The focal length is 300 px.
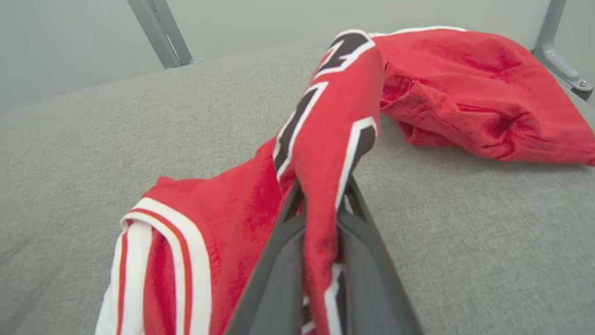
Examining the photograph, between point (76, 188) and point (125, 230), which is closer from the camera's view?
point (125, 230)

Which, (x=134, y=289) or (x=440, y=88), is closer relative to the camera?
(x=134, y=289)

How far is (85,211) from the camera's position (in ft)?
0.791

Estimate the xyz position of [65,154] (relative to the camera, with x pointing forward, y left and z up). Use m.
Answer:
(0.302, 0.229, 0.013)

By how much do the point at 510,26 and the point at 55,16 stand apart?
3.554ft

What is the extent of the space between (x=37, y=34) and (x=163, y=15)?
0.906 ft

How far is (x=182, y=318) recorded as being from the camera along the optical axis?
14.1cm

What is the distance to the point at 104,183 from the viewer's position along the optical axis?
25.9cm

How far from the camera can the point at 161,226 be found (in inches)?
6.82

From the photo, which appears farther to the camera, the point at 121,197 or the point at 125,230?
the point at 121,197

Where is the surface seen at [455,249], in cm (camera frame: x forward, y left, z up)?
(17.6, -9.5, -4.9)

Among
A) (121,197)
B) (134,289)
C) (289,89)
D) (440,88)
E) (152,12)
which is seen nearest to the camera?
(134,289)

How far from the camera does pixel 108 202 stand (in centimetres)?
24.4

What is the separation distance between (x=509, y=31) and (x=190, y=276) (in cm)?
94.8

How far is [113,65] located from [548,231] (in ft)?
2.790

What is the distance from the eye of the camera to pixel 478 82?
206 mm

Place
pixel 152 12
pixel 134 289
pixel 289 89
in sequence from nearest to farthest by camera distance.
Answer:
1. pixel 134 289
2. pixel 289 89
3. pixel 152 12

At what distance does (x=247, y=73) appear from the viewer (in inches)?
14.19

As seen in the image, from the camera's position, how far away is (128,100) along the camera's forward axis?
0.365 meters

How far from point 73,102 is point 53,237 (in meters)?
0.249

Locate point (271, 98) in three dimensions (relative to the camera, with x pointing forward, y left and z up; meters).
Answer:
(0.306, 0.026, 0.070)

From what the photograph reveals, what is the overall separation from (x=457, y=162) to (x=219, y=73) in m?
0.293

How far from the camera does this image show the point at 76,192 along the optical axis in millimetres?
258
